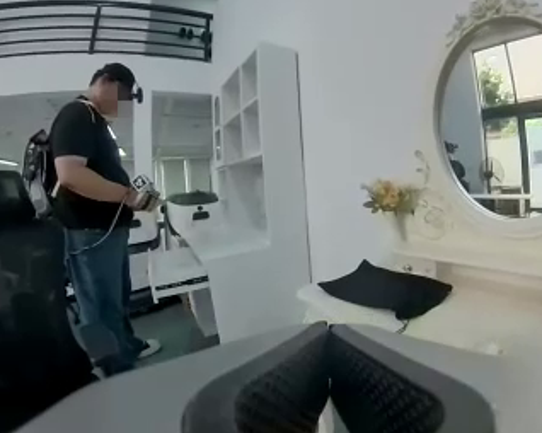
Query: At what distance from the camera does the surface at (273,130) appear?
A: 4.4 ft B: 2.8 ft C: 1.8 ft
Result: A: 4.4 ft
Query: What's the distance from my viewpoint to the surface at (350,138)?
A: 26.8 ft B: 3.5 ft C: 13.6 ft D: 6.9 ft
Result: B: 3.5 ft
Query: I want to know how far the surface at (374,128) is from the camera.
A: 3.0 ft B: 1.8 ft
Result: A: 3.0 ft
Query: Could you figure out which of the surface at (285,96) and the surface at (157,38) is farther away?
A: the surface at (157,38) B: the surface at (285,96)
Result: A: the surface at (157,38)
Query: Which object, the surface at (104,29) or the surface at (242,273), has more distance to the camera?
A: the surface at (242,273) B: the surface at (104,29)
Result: B: the surface at (104,29)
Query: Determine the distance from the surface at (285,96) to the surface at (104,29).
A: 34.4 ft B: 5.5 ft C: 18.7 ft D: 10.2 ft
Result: D: 10.2 ft
